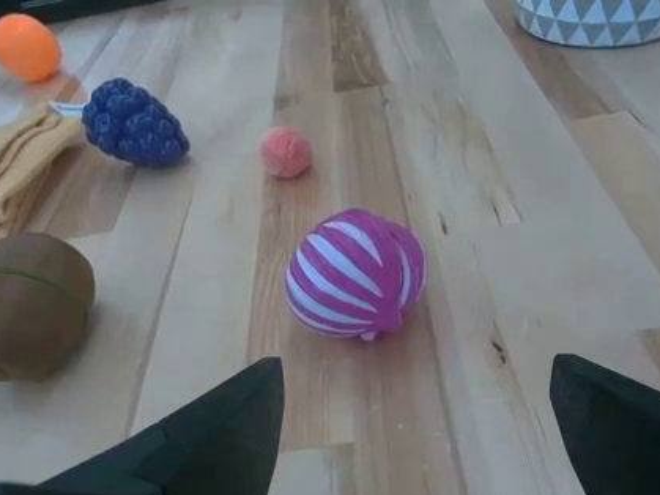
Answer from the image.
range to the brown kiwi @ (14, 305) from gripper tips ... 0.175 m
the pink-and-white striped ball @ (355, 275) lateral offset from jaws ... 0.016 m left
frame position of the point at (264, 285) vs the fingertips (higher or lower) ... higher
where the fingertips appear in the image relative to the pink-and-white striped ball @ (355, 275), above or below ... below
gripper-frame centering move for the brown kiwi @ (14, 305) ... 0.150 m left; 0.020 m down
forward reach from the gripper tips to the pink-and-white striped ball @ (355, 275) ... 0.074 m
